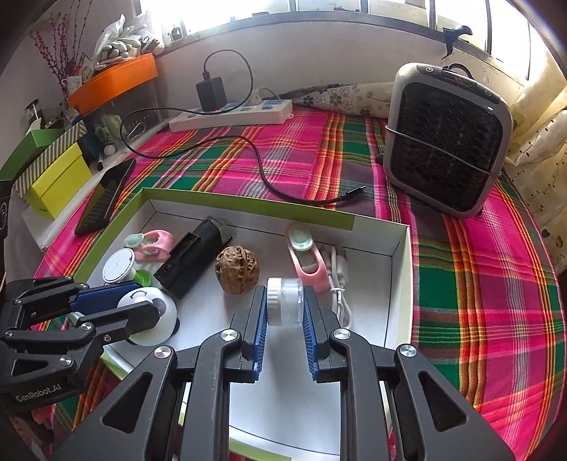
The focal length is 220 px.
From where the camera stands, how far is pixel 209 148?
0.974 feet

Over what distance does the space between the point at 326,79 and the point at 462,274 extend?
0.416 meters

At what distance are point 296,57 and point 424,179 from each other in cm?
36.4

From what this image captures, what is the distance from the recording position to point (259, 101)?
347 millimetres

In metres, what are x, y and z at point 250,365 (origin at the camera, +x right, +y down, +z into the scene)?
(-0.011, 0.045, 0.067)

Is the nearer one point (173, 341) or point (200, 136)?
point (173, 341)

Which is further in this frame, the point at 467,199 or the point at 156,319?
the point at 467,199

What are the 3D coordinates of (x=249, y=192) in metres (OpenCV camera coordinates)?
(-0.032, -0.045, 0.211)

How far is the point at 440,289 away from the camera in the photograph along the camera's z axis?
129mm

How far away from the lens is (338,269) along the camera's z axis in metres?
0.133

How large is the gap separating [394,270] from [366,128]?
0.268 m

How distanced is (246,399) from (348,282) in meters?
0.101

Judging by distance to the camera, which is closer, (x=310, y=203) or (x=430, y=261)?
(x=430, y=261)

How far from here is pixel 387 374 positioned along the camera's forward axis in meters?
0.061

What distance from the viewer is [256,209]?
0.159 metres

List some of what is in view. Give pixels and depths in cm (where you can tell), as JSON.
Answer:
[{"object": "walnut", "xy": [236, 269], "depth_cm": 13.0}, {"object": "small clear jar", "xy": [285, 301]}, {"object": "pink clip", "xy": [306, 258], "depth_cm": 13.5}]

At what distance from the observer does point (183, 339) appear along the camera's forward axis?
126 mm

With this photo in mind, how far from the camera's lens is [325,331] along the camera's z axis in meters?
0.081
